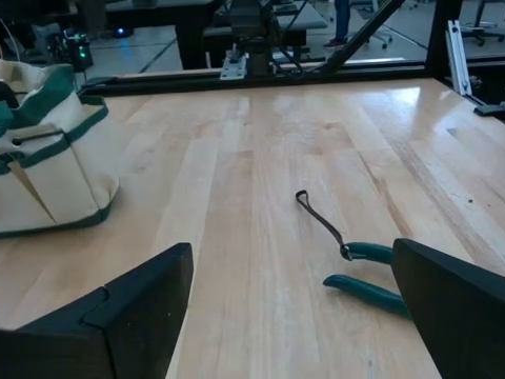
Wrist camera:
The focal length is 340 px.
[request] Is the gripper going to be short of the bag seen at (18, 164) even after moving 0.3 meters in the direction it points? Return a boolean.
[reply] false
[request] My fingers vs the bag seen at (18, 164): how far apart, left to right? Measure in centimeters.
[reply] left: 19.8
